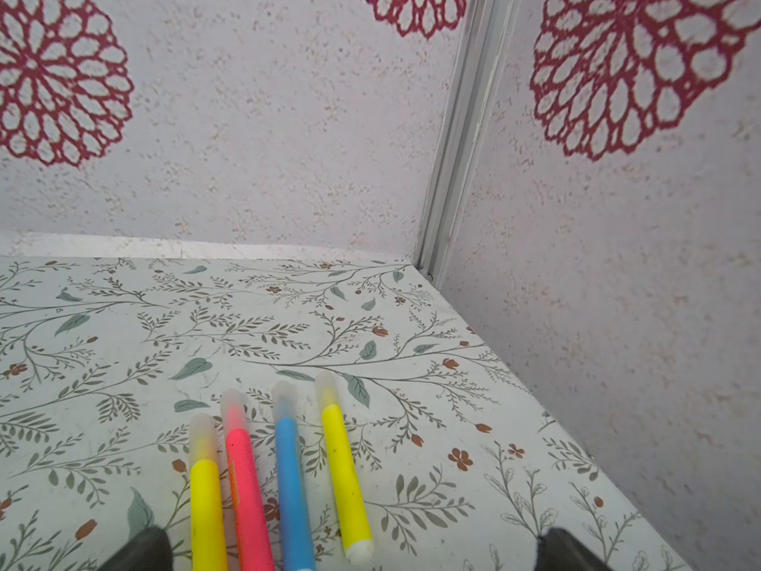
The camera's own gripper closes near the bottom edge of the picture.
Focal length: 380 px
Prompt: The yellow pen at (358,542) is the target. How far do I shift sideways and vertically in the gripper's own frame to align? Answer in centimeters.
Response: right by 0.2 centimeters / down by 8.7 centimeters

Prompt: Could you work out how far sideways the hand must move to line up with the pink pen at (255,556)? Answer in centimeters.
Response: left by 4.6 centimeters

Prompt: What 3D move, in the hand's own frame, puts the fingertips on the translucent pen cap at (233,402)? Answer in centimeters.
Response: left by 8.2 centimeters / down by 6.9 centimeters / forward by 15.1 centimeters

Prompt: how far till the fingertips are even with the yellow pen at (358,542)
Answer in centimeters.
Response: 6.5 centimeters

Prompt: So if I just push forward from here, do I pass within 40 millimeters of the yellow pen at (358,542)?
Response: no

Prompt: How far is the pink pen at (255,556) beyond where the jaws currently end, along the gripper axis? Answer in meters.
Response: 0.056 meters

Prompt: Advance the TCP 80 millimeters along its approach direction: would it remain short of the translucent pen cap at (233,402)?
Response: yes

